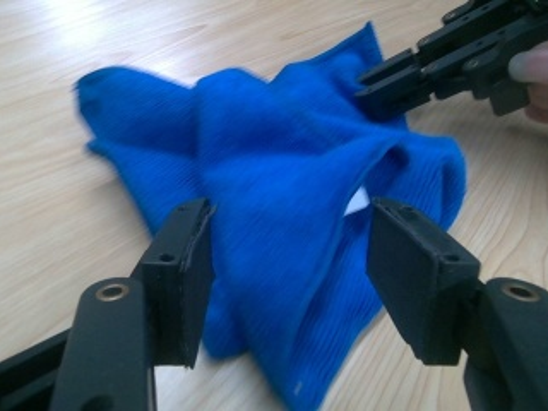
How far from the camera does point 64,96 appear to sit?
0.738 ft

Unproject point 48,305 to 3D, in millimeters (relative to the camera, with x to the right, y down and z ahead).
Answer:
(-91, 40, 144)

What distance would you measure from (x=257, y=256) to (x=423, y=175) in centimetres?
8.9

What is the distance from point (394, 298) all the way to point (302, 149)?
0.104 m

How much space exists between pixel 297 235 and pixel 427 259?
70 mm

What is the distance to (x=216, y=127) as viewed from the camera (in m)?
0.175

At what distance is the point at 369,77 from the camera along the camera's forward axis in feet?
0.788

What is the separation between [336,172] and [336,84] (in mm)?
113

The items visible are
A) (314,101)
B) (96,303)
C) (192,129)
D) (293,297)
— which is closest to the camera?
(96,303)

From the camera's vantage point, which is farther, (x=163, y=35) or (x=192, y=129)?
(x=163, y=35)

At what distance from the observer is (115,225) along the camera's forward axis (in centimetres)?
17.2

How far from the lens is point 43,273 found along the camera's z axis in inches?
5.99

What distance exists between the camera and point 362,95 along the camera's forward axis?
9.08 inches

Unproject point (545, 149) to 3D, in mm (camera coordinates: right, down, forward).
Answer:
(180, -37, 256)

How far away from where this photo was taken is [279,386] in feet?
0.435

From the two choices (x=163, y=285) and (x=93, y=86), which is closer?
(x=163, y=285)

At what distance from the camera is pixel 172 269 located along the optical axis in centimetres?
7.0
